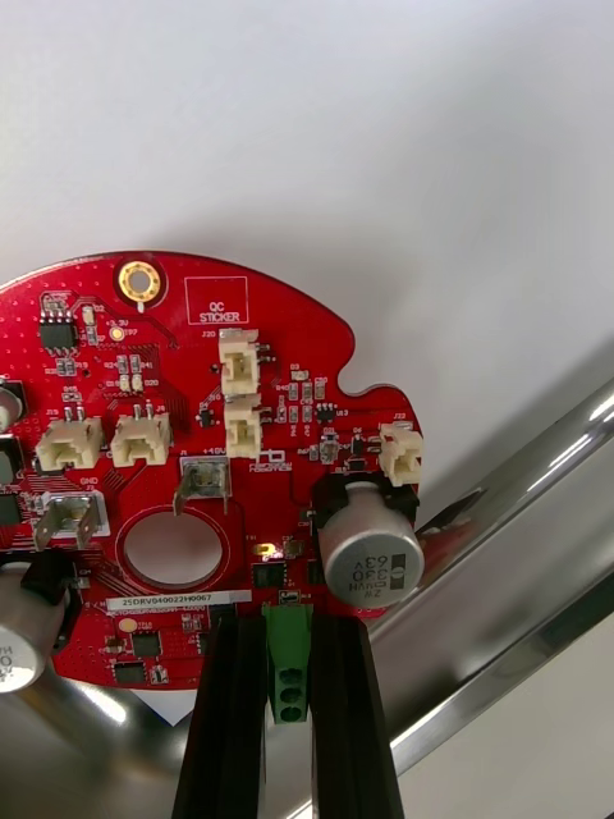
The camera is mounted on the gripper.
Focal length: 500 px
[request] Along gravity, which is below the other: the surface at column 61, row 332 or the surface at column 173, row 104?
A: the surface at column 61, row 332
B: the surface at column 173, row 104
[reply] B: the surface at column 173, row 104
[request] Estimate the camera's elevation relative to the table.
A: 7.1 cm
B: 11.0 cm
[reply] B: 11.0 cm
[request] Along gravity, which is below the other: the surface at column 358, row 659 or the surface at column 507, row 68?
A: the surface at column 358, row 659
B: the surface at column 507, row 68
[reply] B: the surface at column 507, row 68
